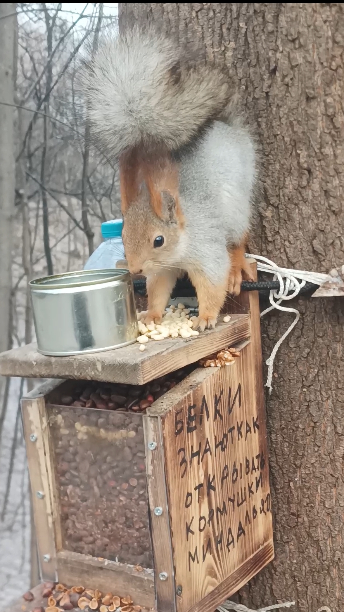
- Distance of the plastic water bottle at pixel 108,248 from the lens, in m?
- 0.935 m
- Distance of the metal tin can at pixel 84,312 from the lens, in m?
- 0.683 m
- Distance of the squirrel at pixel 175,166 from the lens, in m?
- 0.741 m
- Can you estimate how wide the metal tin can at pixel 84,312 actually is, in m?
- 0.081 m
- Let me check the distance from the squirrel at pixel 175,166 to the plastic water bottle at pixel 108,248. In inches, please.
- 8.5 in
